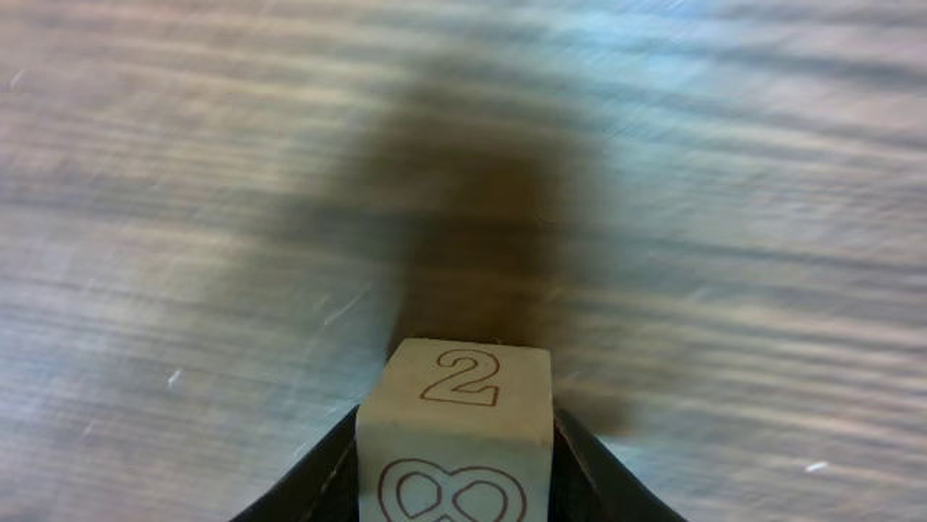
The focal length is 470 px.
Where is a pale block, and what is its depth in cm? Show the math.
Position in the image: (455, 413)
Edge pixels: (357, 430), (552, 430)
Span in pixels = 552 - 357 = 195 px
True span: about 3.0 cm
Depth = focal length * true span / span in pixels = 470 * 3.0 / 195 = 7.2 cm
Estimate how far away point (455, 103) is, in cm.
9.0
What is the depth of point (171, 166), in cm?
9.9
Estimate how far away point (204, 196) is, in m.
0.100
